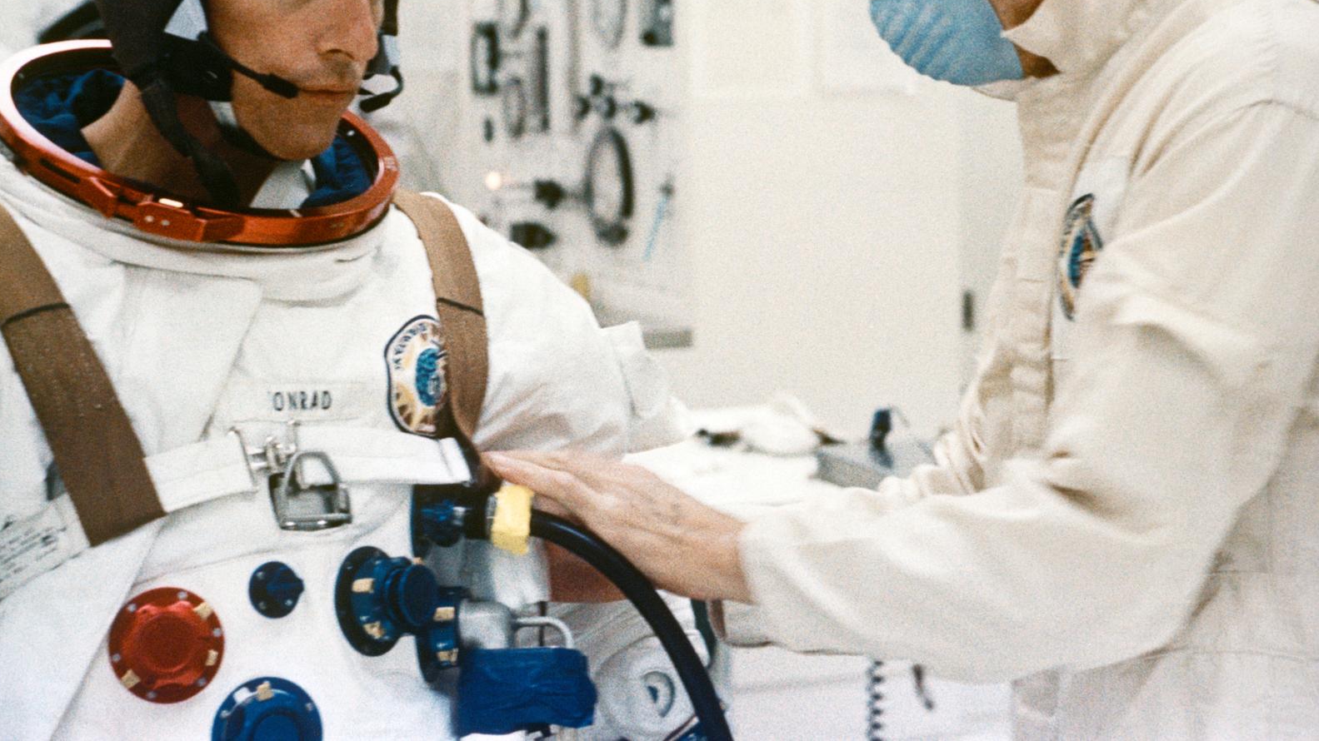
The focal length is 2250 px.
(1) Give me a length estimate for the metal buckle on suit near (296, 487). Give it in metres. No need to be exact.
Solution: 0.09 metres.
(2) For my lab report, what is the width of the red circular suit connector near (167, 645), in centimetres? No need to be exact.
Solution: 7 centimetres.
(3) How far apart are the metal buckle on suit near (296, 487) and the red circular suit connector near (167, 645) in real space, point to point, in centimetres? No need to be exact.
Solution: 13 centimetres.
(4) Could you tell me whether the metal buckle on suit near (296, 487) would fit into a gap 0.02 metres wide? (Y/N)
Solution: N.
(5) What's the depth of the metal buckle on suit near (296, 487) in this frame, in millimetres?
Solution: 1510 millimetres.
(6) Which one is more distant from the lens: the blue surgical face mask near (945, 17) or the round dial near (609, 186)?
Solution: The round dial.
